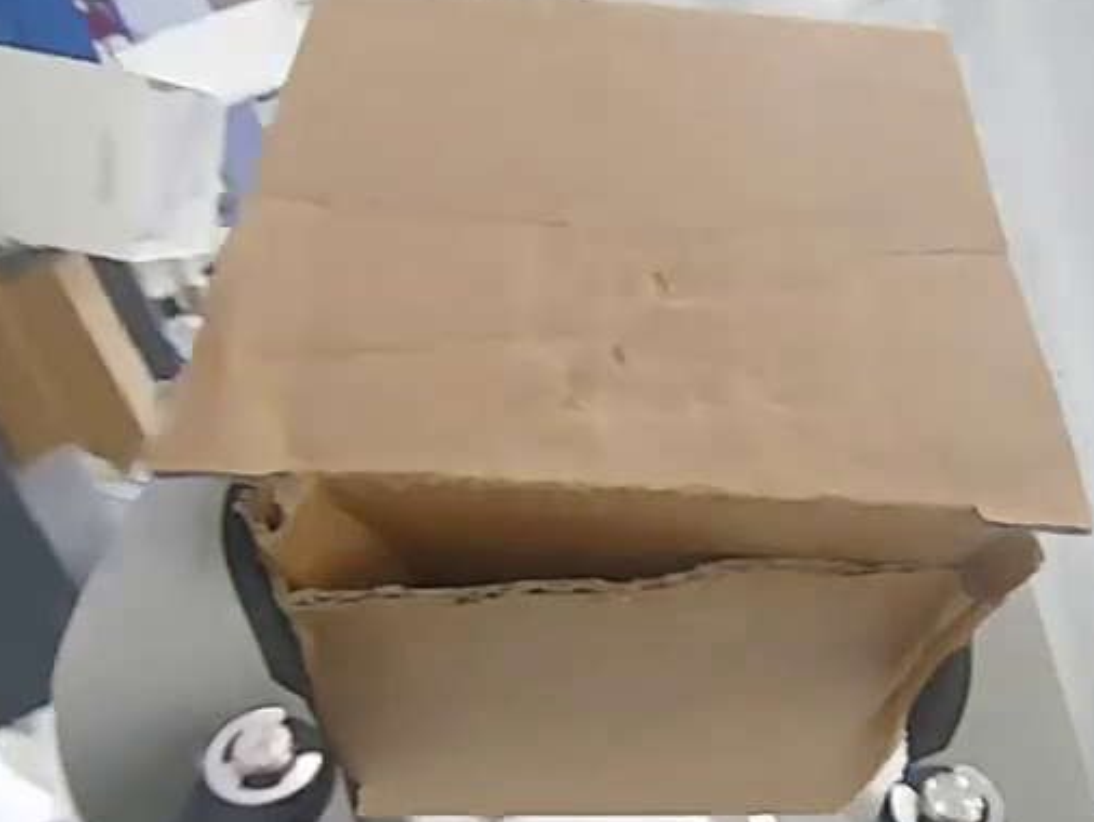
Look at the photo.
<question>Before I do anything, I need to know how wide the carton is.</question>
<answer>8.4 cm</answer>
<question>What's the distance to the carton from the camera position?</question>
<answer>9.9 cm</answer>
